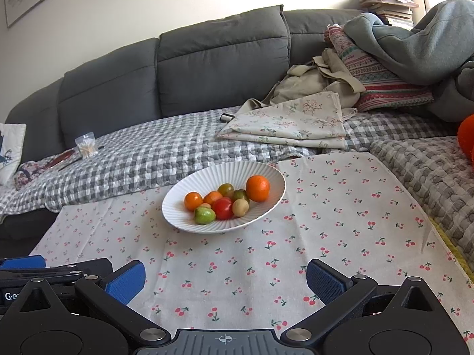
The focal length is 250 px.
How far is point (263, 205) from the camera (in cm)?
39.4
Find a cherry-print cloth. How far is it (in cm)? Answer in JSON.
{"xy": [345, 213], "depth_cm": 36.3}
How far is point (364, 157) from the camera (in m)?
0.448
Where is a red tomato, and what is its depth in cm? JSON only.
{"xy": [221, 207], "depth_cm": 40.3}
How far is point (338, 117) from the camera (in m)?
0.552
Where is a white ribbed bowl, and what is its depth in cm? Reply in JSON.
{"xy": [204, 181], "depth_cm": 49.6}
